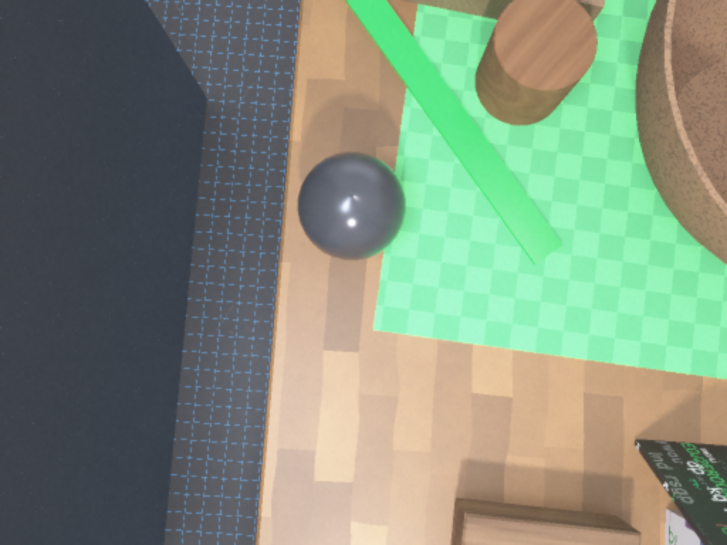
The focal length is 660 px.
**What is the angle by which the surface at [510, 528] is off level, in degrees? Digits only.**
2

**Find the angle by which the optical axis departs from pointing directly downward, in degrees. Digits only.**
6

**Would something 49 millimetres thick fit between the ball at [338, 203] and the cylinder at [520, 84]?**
Yes

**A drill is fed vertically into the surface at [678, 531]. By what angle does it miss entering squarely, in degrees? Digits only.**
90

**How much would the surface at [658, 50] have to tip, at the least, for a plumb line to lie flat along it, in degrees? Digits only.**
2

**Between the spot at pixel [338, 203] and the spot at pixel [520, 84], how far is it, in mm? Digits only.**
108

